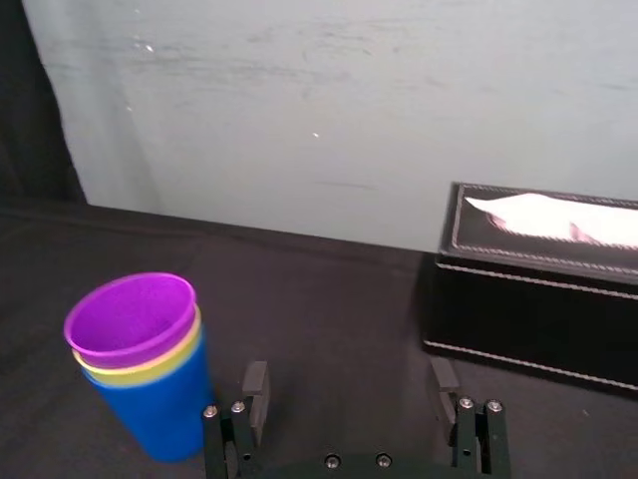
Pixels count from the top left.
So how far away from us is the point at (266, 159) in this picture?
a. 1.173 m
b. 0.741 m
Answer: b
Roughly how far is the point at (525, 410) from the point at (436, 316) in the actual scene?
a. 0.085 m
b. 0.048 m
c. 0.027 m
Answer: a
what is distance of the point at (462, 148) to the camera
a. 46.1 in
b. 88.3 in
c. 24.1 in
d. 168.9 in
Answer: c
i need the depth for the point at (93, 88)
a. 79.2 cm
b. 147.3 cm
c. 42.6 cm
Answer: a
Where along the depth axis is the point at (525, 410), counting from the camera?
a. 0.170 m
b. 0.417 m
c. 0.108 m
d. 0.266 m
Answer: d
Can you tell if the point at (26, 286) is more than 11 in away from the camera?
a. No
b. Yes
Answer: b
